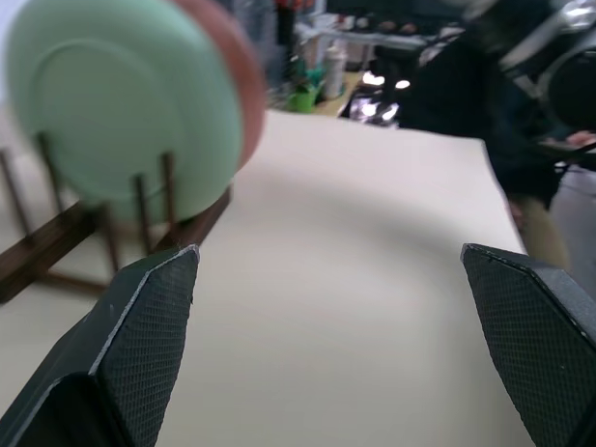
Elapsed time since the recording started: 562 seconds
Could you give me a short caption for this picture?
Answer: A robot gripper hovers over a white table beside plates standing in a rack.
Tell me by how much the rack near x=54, y=243 is farther from the camera than the point at x=146, y=336.
Answer: 24.7 cm
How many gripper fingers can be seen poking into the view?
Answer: There are two gripper fingers.
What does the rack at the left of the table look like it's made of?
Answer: Dark wood
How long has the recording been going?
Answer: 562 seconds
